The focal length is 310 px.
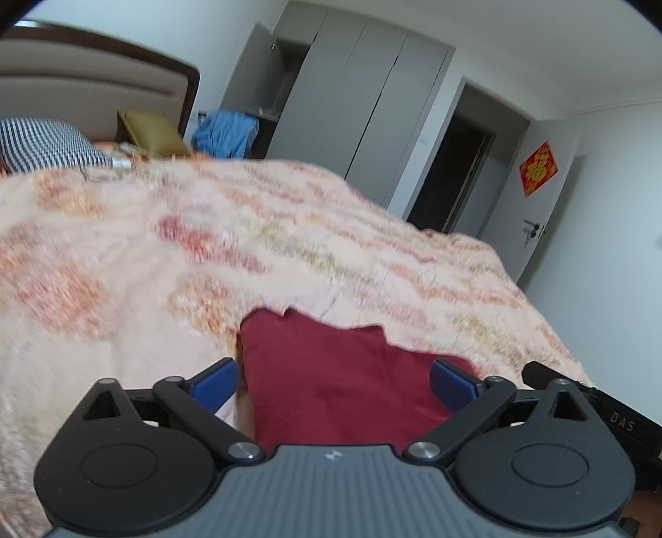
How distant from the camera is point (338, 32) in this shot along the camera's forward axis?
7.572 ft

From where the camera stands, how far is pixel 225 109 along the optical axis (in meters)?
2.470

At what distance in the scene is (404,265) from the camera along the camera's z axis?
0.915 m

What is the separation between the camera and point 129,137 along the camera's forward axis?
1.209 meters

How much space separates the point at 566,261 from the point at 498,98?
5.688 ft

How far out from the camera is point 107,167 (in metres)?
0.613

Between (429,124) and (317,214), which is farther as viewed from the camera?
(429,124)

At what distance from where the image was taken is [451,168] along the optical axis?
3988 millimetres

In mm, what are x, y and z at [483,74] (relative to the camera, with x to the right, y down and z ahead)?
(1478, -2095, 2247)

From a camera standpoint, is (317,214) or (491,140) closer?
(317,214)

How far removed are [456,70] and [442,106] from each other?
45.2 cm

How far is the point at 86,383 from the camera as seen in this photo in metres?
0.195

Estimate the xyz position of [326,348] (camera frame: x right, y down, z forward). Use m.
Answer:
(-0.009, 0.067, 0.329)

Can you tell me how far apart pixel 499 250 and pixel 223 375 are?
2885 millimetres

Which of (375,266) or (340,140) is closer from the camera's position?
(375,266)

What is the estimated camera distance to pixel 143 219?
1.698 ft

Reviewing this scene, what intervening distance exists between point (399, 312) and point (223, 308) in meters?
0.347

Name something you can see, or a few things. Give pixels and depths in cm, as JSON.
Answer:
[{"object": "bed", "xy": [124, 248], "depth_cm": 40.4}]
